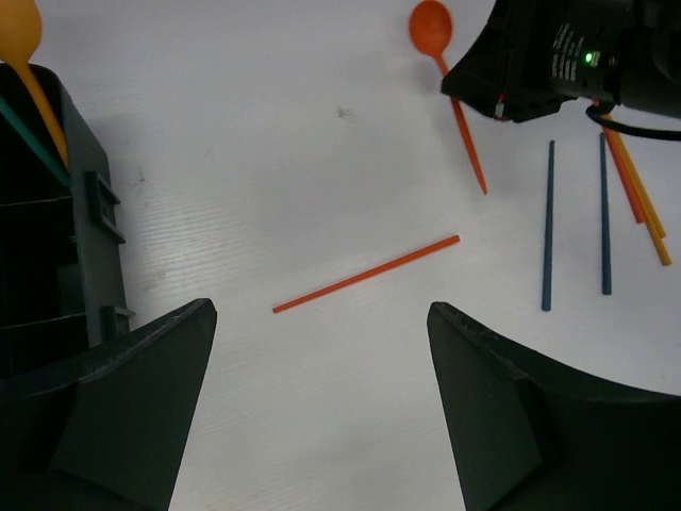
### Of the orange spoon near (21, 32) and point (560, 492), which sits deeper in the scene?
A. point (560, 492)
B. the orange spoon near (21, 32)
B

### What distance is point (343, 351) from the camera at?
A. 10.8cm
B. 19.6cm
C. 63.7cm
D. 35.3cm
D

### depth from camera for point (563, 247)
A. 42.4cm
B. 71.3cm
A

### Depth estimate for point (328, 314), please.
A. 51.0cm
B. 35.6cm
B

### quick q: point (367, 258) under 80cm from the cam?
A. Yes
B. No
A

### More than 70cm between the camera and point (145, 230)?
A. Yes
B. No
B

